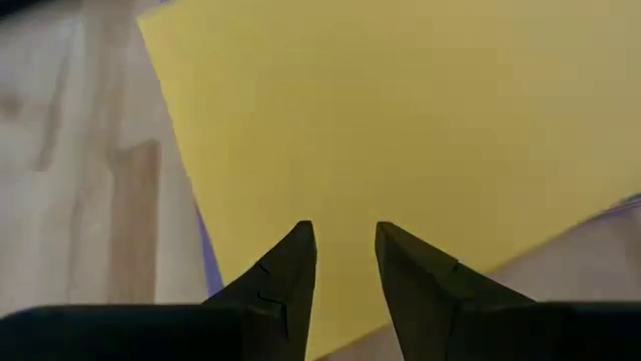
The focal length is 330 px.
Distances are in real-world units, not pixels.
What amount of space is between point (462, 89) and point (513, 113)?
0.025m

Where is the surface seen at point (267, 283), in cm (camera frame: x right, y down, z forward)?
(-1.0, 2.0, 6.4)

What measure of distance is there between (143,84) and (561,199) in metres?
0.248

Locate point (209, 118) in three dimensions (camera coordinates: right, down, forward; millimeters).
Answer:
(-64, -37, 188)

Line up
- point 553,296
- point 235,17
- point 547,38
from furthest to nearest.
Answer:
1. point 235,17
2. point 547,38
3. point 553,296

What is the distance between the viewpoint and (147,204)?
185 mm

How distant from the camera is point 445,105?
0.156 meters

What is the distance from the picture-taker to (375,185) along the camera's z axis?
15.2 centimetres

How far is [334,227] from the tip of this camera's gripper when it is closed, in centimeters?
4.1

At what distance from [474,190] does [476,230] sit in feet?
0.057

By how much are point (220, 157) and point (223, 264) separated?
5.7 centimetres

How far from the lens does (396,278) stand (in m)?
0.086

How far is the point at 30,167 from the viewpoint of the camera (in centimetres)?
22.2

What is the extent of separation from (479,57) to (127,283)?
21.4 centimetres

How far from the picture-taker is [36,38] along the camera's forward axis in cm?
27.5

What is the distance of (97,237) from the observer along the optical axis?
0.610 feet

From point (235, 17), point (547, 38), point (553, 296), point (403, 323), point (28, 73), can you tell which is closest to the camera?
point (403, 323)

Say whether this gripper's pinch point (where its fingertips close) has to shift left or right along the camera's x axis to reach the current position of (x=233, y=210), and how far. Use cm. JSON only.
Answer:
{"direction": "left", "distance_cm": 5.5}

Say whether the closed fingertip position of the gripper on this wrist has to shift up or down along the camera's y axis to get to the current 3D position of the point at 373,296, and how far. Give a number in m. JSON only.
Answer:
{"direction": "down", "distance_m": 0.029}

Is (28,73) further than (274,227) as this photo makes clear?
Yes

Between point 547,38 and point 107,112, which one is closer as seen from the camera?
point 547,38

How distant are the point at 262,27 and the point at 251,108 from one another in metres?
0.057

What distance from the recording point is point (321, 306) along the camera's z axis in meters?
0.138

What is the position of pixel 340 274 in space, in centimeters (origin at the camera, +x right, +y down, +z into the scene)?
(0.8, 4.0, 14.2)

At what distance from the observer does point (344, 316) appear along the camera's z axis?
0.442 feet

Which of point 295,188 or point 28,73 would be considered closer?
point 295,188

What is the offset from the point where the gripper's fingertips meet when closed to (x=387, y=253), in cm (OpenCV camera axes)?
(0.8, 0.2, -1.7)
